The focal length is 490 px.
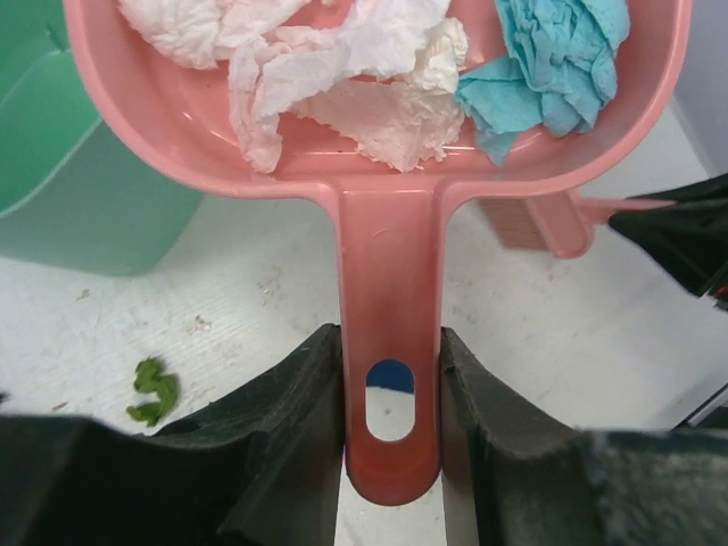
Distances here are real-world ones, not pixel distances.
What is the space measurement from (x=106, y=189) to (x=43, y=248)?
4.4cm

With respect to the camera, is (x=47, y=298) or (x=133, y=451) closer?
(x=133, y=451)

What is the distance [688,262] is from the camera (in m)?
0.306

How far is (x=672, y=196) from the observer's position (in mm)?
314

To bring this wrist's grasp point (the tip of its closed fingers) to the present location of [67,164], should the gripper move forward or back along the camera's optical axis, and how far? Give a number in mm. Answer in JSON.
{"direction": "forward", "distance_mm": 49}

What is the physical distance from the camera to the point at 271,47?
122mm

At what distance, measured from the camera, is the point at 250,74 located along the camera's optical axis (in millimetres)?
121

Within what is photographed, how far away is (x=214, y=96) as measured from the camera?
135 mm

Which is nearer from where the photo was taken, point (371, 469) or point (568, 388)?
point (371, 469)

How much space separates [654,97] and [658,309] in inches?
19.56

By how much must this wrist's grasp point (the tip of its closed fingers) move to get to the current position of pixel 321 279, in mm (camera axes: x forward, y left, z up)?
(319, 47, 13)

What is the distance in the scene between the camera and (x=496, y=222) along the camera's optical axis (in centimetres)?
48.6

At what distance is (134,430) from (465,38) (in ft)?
1.382

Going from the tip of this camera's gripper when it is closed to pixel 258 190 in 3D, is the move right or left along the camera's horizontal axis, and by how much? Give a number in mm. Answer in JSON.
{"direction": "left", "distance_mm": 33}

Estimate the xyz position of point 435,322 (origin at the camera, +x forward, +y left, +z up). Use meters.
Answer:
(0.123, -0.018, -0.012)

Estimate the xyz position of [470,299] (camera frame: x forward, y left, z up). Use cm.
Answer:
(49.0, -10.8, -2.7)

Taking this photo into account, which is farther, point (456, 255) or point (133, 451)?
point (456, 255)

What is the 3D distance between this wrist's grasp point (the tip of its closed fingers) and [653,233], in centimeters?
25.7

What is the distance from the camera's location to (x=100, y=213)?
0.254 metres

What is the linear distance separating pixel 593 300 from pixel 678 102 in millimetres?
310

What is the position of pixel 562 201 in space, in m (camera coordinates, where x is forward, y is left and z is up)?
(0.379, -0.158, 0.057)

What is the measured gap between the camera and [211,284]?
451mm

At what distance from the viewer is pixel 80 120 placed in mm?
450

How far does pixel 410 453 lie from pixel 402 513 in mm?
374

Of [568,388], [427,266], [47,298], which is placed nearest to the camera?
[427,266]

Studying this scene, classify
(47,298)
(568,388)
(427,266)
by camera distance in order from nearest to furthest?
(427,266)
(47,298)
(568,388)

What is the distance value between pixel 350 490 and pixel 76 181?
35.3 centimetres
